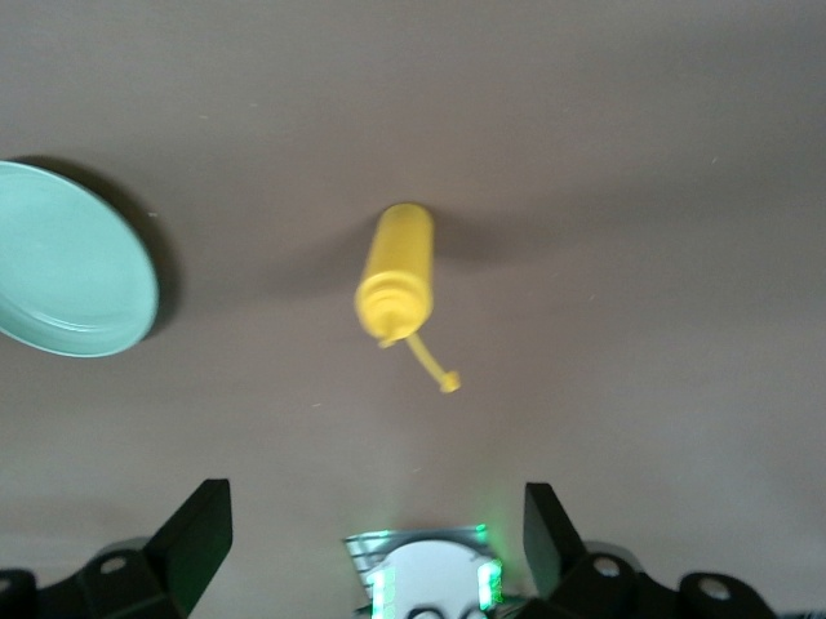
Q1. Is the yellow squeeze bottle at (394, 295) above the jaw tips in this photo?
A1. yes

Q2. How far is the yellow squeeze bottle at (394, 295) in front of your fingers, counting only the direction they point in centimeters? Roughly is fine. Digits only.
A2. 15

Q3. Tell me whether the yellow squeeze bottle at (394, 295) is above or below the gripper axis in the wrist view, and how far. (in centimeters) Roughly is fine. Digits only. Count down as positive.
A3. -5

